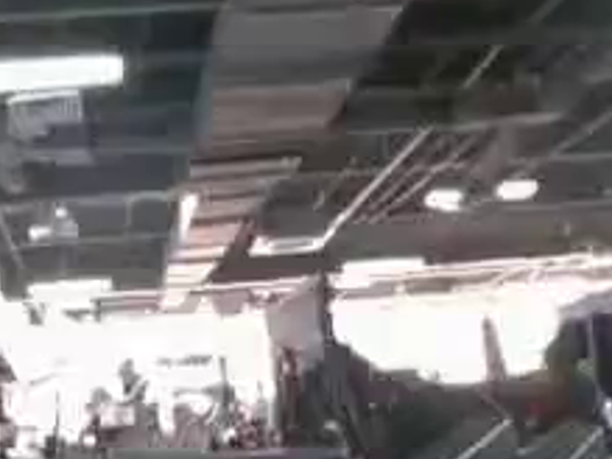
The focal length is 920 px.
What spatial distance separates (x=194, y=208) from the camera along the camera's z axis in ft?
3.682

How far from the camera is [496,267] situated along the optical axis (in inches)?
46.79

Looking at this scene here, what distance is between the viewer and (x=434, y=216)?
1.195 m

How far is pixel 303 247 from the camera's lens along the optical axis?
116.0cm

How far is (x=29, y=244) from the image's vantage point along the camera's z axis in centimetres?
108.6

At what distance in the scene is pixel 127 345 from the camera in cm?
107.7
